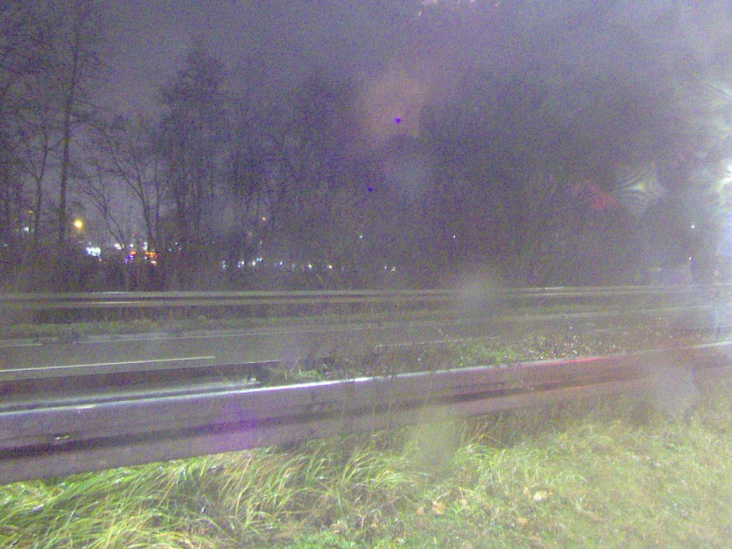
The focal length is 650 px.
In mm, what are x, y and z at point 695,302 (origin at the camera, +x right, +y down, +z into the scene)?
(12747, 1016, 25901)

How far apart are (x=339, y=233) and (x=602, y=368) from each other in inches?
653

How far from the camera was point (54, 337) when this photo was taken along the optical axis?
38.6ft

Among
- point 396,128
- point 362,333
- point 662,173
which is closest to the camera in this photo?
point 362,333

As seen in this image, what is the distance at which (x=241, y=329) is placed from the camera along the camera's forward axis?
14.0 m

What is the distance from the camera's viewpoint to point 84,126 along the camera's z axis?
1408 inches

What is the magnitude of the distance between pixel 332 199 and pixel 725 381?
16.6 m

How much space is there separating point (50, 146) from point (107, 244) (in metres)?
24.6

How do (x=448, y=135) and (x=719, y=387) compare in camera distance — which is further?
(x=448, y=135)

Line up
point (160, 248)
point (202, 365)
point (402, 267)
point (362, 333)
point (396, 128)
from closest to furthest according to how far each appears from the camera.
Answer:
1. point (362, 333)
2. point (202, 365)
3. point (160, 248)
4. point (402, 267)
5. point (396, 128)

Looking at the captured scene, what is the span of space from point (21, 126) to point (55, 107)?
2.18 m

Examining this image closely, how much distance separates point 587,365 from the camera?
4731 mm

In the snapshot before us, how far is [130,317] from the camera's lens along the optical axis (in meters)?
13.5

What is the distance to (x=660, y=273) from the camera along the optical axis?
98.8ft

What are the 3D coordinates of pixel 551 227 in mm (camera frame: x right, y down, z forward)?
(7403, -1834, 26439)

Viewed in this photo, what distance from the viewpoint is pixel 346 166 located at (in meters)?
51.6

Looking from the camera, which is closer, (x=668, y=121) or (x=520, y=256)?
(x=520, y=256)

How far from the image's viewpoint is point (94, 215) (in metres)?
16.6

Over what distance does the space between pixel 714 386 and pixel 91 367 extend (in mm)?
6948

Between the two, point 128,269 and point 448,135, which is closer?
point 128,269

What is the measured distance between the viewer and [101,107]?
42064 mm

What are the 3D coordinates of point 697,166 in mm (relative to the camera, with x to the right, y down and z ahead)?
(19013, -6017, 38277)

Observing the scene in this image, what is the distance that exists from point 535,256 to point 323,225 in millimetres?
8121
